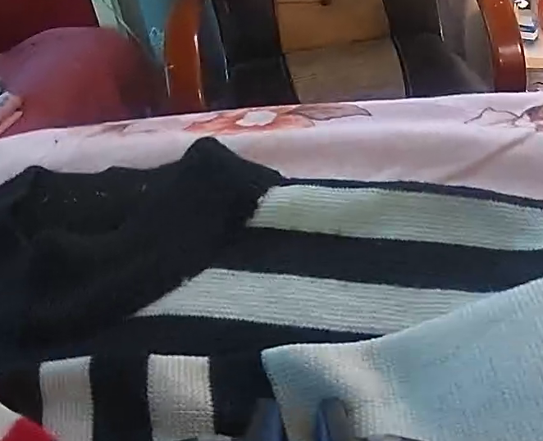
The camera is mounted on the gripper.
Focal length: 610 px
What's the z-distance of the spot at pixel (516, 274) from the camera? 7.5 inches.
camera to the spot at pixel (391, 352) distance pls 6.6 inches.
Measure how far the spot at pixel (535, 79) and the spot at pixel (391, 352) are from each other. 45.6 inches.
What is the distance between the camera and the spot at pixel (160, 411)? 6.9 inches.
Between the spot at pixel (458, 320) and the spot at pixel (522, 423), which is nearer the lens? The spot at pixel (522, 423).
